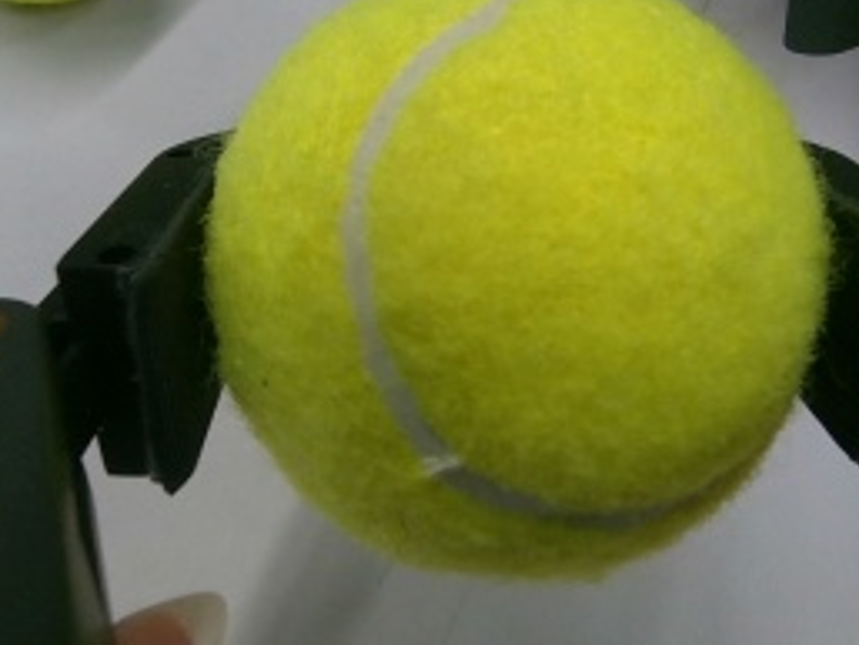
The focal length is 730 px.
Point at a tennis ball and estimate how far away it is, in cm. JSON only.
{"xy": [516, 228], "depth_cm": 6.5}
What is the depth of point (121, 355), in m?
0.076
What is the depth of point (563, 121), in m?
0.067
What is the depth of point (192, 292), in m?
0.085
